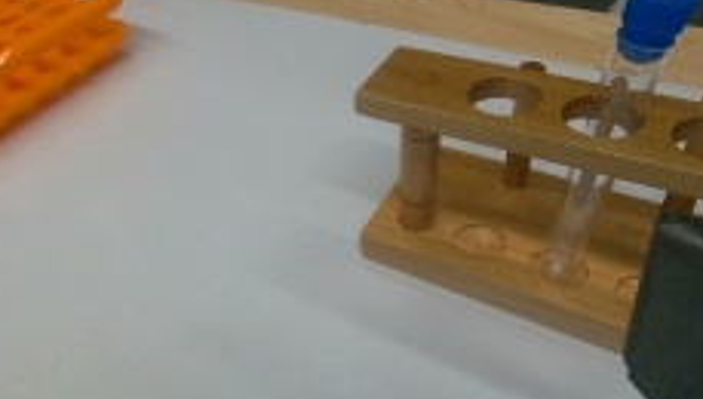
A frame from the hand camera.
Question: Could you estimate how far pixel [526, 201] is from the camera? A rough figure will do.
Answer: 12 inches

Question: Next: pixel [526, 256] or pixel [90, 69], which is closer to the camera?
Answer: pixel [526, 256]

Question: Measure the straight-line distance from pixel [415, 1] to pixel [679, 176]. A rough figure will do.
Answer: 13 inches

